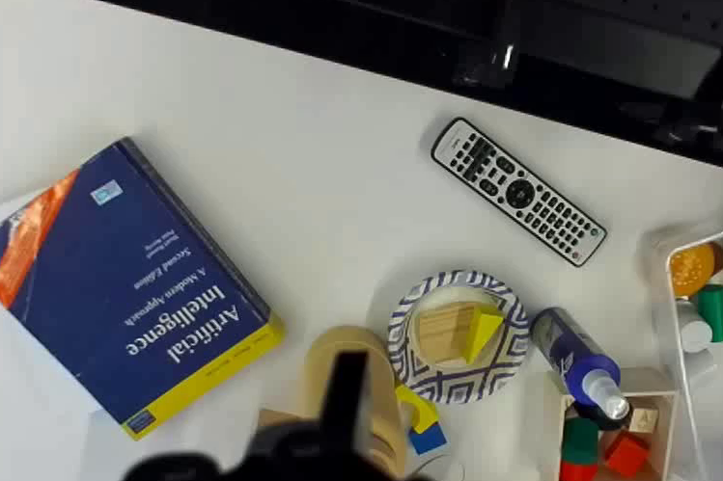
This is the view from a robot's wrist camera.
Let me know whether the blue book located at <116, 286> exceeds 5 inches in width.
Yes
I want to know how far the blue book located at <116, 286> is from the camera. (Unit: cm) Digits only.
67.3
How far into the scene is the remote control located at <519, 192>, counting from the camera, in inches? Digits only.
28.4
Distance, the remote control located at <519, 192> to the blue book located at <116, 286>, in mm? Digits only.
404
